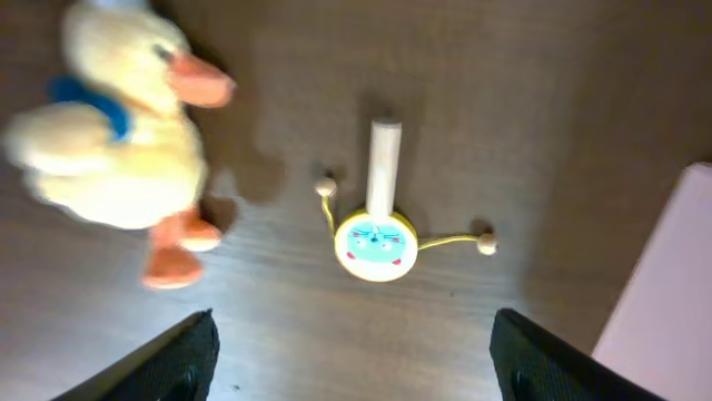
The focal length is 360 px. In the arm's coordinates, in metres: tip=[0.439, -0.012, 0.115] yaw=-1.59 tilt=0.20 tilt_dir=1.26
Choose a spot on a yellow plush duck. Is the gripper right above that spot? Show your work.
Yellow plush duck: at (105, 149)
Going straight down, the gripper lands at: (396, 184)
Offset right in the image: about -0.124 m
Offset up in the image: about 0.027 m
Image right, in the arm's axes = (cos(yaw), sin(yaw)) = (cos(-1.59), sin(-1.59)) = (-0.019, -1.000)
Image up, in the arm's axes = (-sin(yaw), cos(yaw)) = (1.000, -0.019)
Move = offset right * image right + offset up * image up = -0.124 * (-0.019, -1.000) + 0.027 * (1.000, -0.019) = (0.029, 0.123) m
New position = tip + move = (0.439, -0.012) + (0.029, 0.123) = (0.468, 0.111) m
Length of the move = sqrt(0.029^2 + 0.123^2) = 0.126 m
Lined up (within 0.02 m)? 0.126 >= 0.02, so no
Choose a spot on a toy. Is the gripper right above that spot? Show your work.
Toy: at (376, 246)
Going straight down, the gripper lands at: (396, 184)
Offset right in the image: about -0.010 m
Offset up in the image: about -0.040 m
Image right, in the arm's axes = (cos(yaw), sin(yaw)) = (cos(-1.59), sin(-1.59)) = (-0.019, -1.000)
Image up, in the arm's axes = (-sin(yaw), cos(yaw)) = (1.000, -0.019)
Move = offset right * image right + offset up * image up = -0.010 * (-0.019, -1.000) + (-0.040) * (1.000, -0.019) = (-0.040, 0.011) m
New position = tip + move = (0.439, -0.012) + (-0.040, 0.011) = (0.399, -0.001) m
Length of the move = sqrt((-0.040)^2 + 0.011^2) = 0.041 m
Lined up (within 0.02 m)? 0.041 >= 0.02, so no
